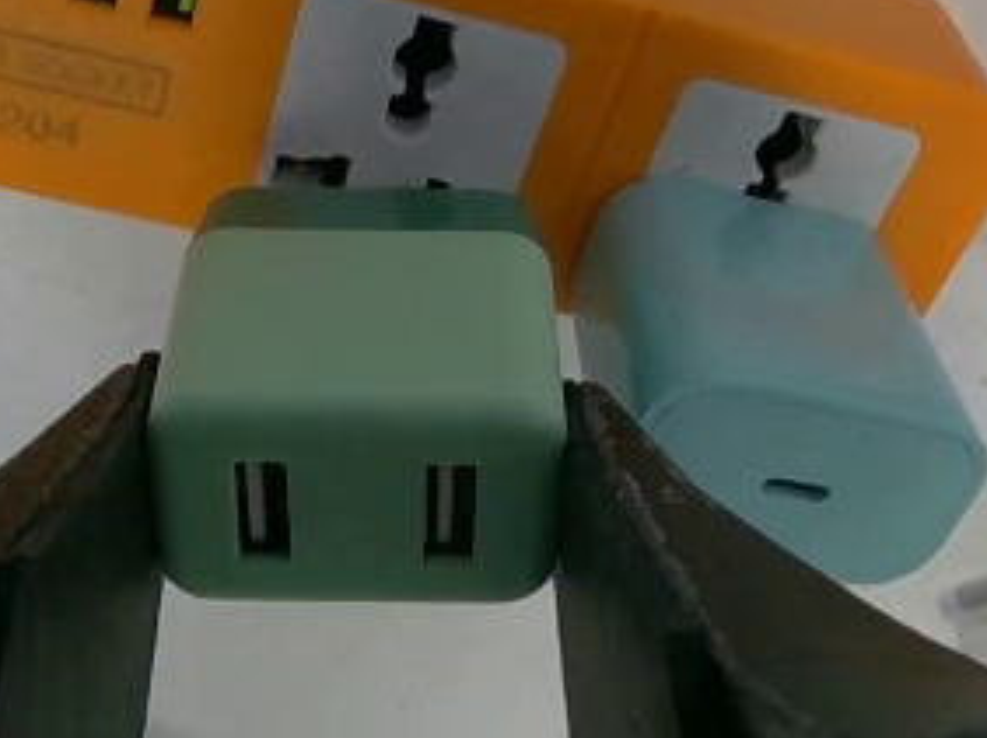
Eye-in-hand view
1. Were the green plug adapter swapped with the teal plug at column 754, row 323, would the green plug adapter move toward the left side of the frame?
no
2. Suppose the teal plug and the green plug adapter trade spots. Would the teal plug then be the one farther left in the image?
yes
